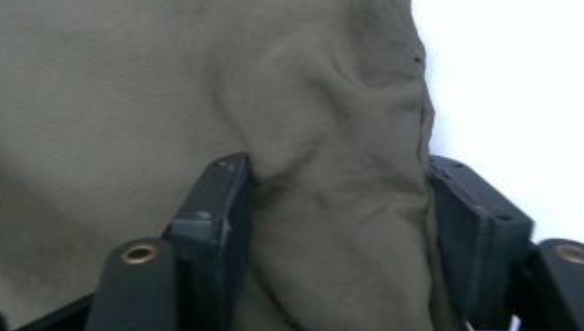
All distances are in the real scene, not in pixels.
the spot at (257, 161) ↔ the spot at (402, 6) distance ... 5.9 cm
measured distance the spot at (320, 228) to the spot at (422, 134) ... 3.5 cm
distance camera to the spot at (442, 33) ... 12.9 cm
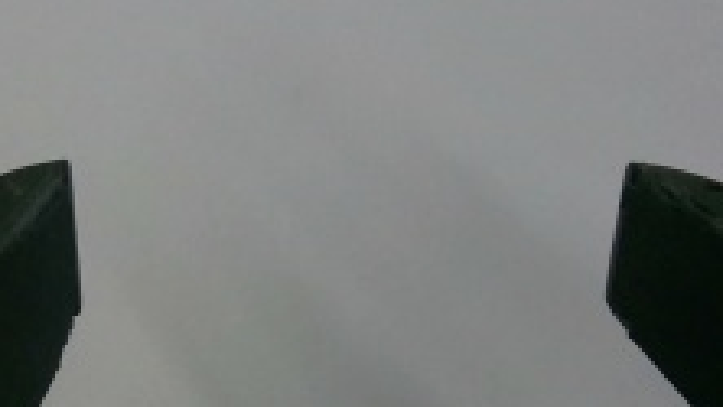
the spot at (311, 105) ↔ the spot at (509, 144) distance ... 7.0 cm
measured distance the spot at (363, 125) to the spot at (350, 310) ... 6.7 cm
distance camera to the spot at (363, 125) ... 24.9 cm
